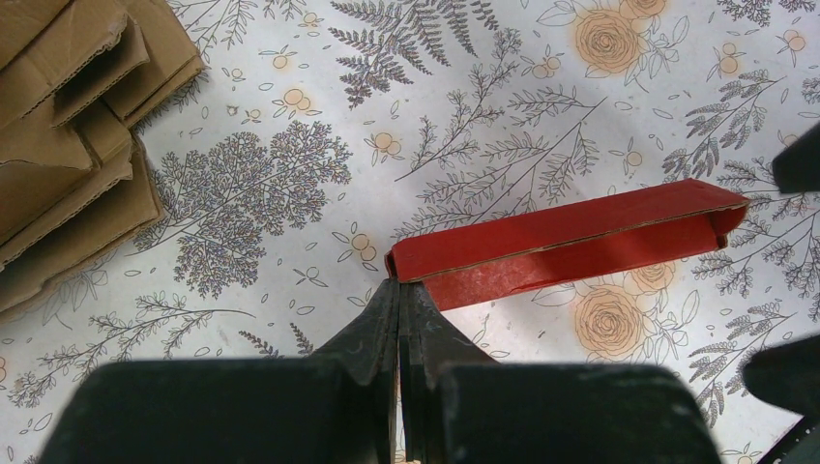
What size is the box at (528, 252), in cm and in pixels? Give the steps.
Actual size ≈ 11.8 cm
Endpoints: (399, 280), (746, 206)
Apparent size = √((746 - 399)² + (280 - 206)²) = 355 px
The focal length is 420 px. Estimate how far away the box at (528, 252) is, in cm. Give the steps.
Depth = focal length × actual size / apparent size = 420 × 11.8 / 355 = 14.0 cm
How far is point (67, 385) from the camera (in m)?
0.220
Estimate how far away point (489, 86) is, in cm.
25.0
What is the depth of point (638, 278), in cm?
23.7
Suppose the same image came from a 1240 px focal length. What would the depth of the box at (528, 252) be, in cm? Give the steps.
Depth = focal length × actual size / apparent size = 1240 × 11.8 / 355 = 41.2 cm
